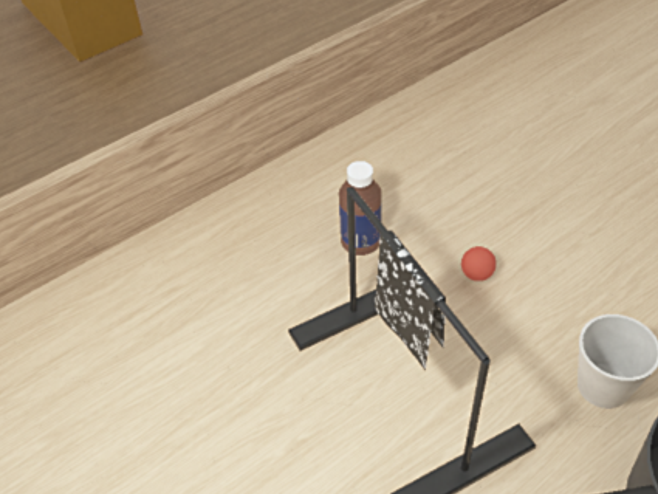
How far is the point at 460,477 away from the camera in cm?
82.6

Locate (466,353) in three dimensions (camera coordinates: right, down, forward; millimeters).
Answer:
(159, 123, 937)

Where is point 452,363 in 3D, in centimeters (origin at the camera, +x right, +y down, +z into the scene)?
(14.1, 13.2, 92.9)

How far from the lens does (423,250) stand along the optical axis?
3.415 ft

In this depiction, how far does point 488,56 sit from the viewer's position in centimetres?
129.8

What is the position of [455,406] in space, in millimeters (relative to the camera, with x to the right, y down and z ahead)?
(139, 175, 893)

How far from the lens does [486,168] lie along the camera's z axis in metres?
1.134

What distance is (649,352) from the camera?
2.807ft

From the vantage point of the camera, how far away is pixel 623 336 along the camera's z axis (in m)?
0.881

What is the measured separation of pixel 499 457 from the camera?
839 mm

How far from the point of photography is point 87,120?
8.429ft

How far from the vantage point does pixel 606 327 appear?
87.8 centimetres
